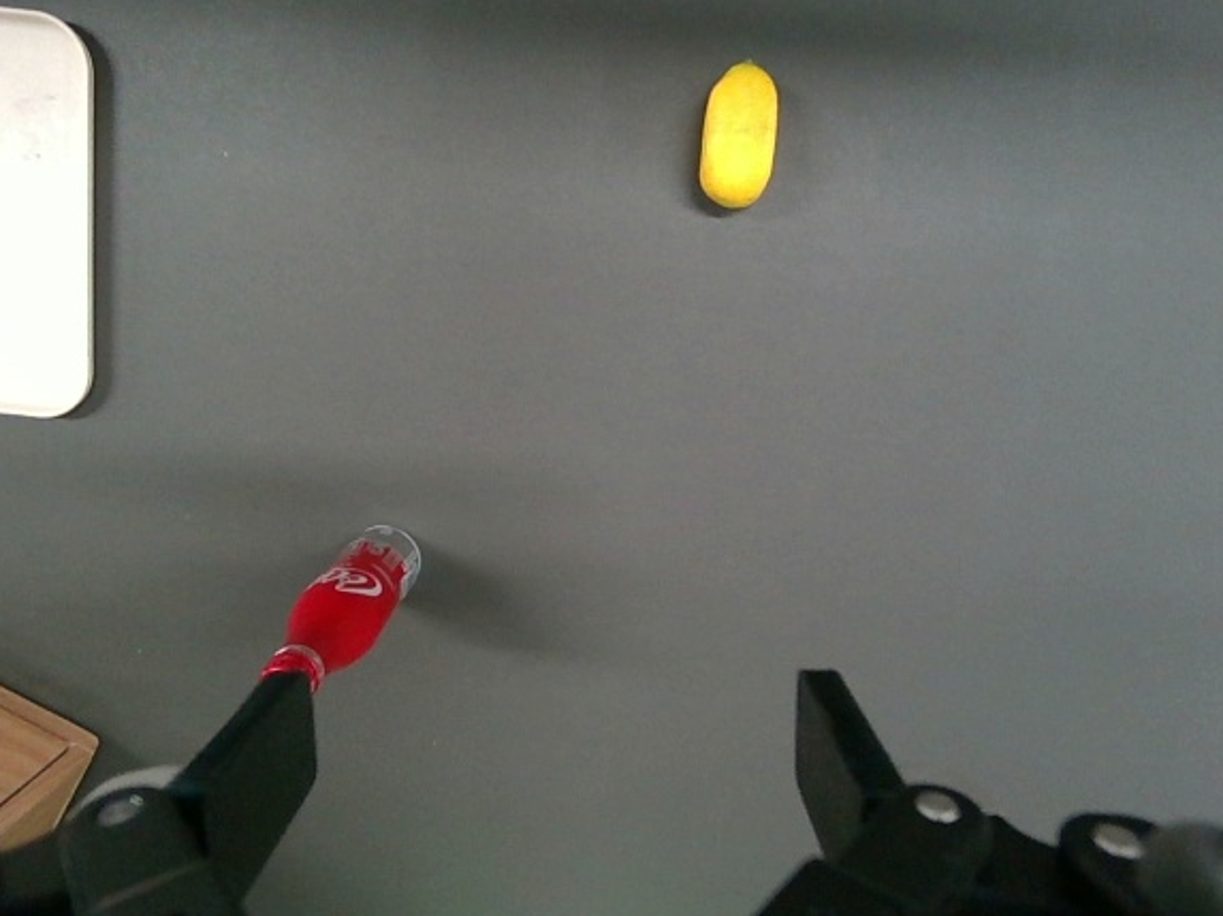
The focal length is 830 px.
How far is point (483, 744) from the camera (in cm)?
62.5
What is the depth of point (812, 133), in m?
0.551
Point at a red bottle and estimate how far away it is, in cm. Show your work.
Location: (342, 611)
Edge pixels: (309, 588), (379, 633)
Apparent size = √((379 - 309)² + (633 - 588)²) = 83 px
True size ≈ 4.9 cm
Distance = focal length × true size / apparent size = 830 × 4.9 / 83 = 49.0 cm
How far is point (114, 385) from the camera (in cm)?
58.0
